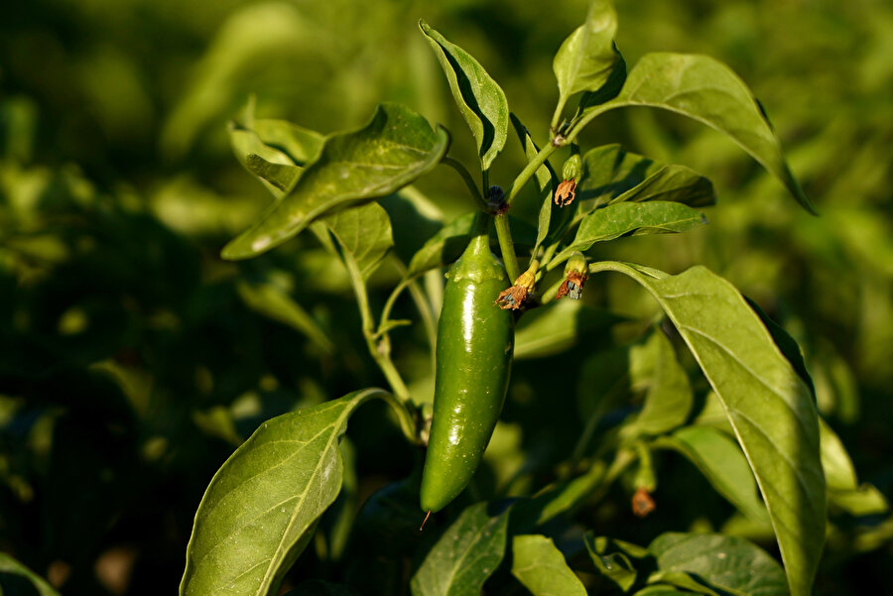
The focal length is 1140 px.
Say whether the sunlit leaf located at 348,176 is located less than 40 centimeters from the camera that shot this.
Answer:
yes
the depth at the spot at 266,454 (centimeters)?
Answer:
approximately 31.1 centimeters
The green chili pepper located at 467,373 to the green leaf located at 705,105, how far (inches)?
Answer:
approximately 3.7 inches
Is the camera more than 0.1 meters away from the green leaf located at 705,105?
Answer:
yes
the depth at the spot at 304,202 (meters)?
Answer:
approximately 0.268 meters
